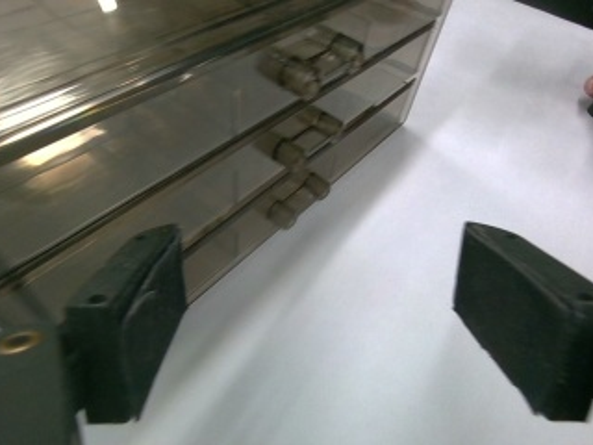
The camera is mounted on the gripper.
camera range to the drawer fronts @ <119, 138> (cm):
7.8
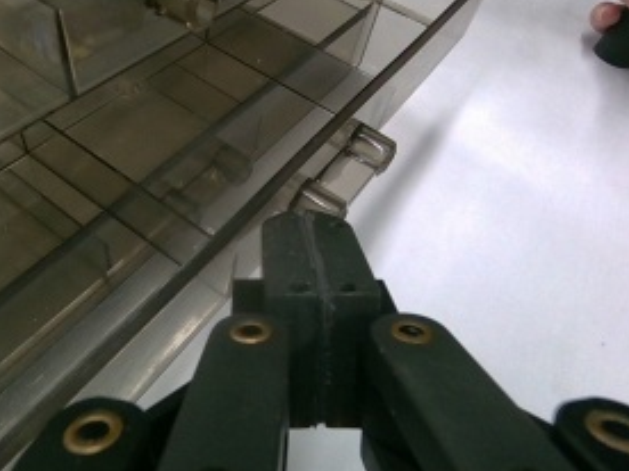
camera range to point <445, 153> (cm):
21.6
